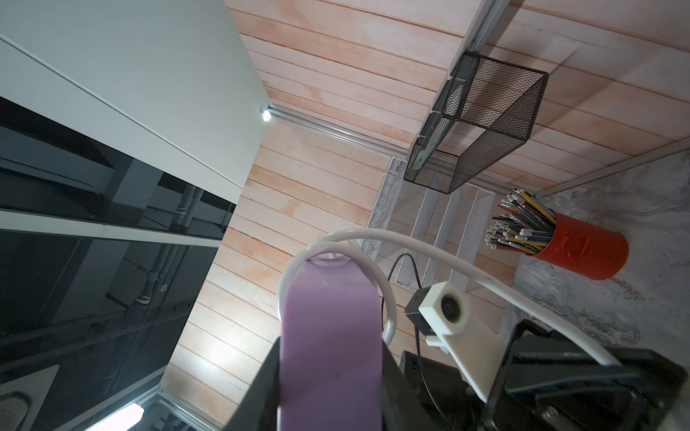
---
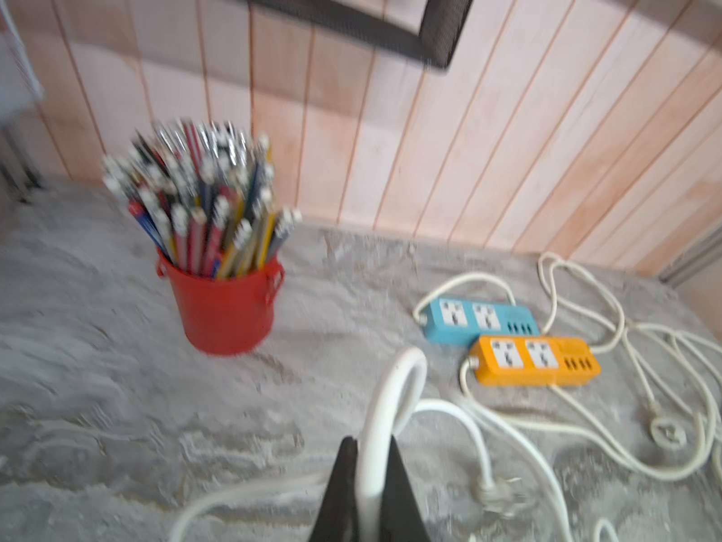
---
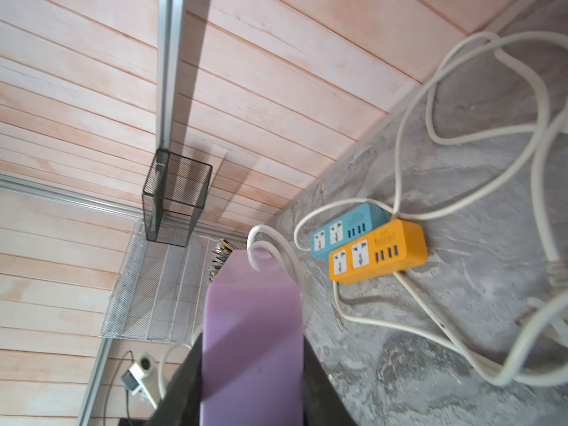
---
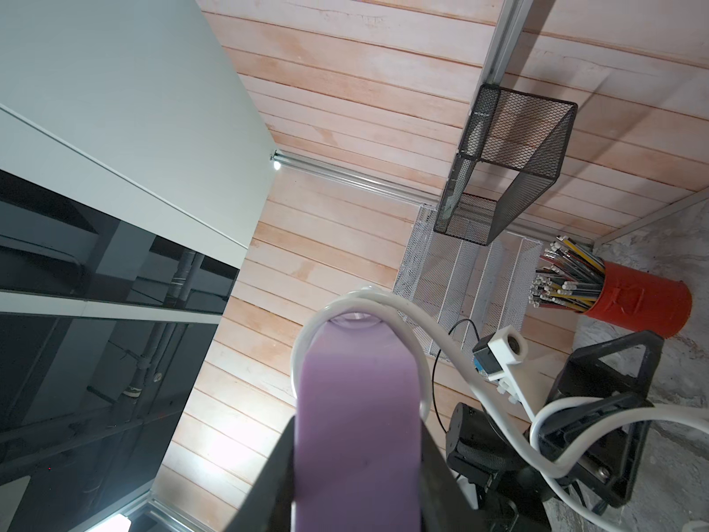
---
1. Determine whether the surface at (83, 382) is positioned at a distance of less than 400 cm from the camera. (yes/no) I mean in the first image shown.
yes
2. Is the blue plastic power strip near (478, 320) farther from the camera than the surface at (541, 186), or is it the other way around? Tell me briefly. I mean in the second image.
I think the surface at (541, 186).
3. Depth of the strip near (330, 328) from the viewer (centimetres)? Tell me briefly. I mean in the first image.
About 7.7 cm from the camera.
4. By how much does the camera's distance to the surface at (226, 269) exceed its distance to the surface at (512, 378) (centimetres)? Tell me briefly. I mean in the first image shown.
I'd say 70.6 cm.
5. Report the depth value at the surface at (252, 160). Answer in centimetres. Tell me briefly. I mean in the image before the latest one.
Roughly 61.6 cm.
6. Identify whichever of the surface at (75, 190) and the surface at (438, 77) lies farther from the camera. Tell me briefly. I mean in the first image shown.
That would be the surface at (75, 190).
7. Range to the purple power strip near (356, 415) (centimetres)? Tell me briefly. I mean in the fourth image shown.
The depth is 7.9 cm.
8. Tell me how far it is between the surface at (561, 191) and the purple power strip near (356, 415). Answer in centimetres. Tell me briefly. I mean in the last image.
Looks like 73.5 cm.
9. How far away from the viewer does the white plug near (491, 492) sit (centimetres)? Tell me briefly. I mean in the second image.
28.9 cm or so.
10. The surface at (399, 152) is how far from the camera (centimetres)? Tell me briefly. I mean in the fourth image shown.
It's 72.7 cm away.
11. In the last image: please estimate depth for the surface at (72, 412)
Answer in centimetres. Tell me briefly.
Maybe 209.3 cm.
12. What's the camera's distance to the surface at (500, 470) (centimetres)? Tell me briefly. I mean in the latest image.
Close to 32.7 cm.
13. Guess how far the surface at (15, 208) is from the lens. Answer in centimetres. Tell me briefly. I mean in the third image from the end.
I'd say 37.4 cm.
